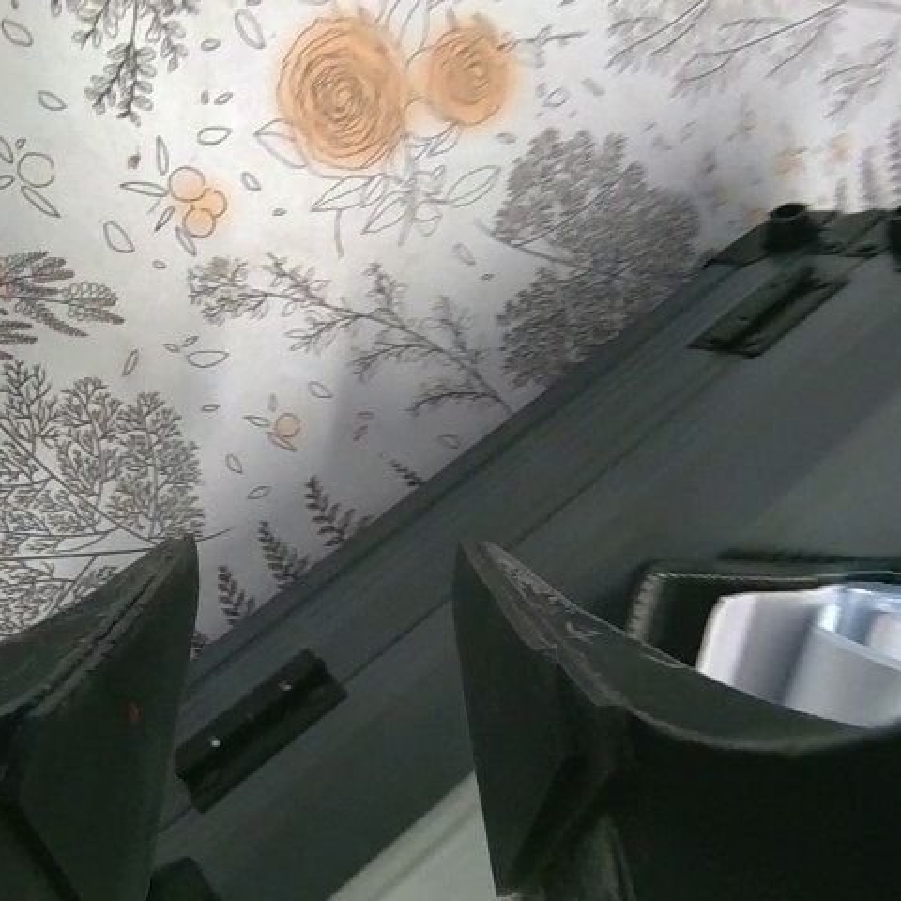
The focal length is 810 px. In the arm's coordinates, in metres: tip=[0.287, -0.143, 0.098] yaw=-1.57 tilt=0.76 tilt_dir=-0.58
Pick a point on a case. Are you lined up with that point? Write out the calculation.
Case: at (826, 413)
Spot straight below the gripper: (188, 453)
Offset right in the picture ≈ 0.133 m
Offset up in the picture ≈ 0.017 m
Picture right, in the arm's axes = (cos(yaw), sin(yaw)) = (cos(-1.57), sin(-1.57)) = (0.001, -1.000)
Picture up, in the arm's axes = (-sin(yaw), cos(yaw)) = (1.000, 0.001)
Move = offset right × picture right + offset up × picture up = 0.133 × (0.001, -1.000) + 0.017 × (1.000, 0.001) = (0.017, -0.133) m
Goal = tip + move = (0.287, -0.143) + (0.017, -0.133) = (0.304, -0.276) m
Distance to move = √(0.017² + (-0.133)²) = 0.134 m
Lined up (within 0.02 m)? 0.134 ≥ 0.02, so no
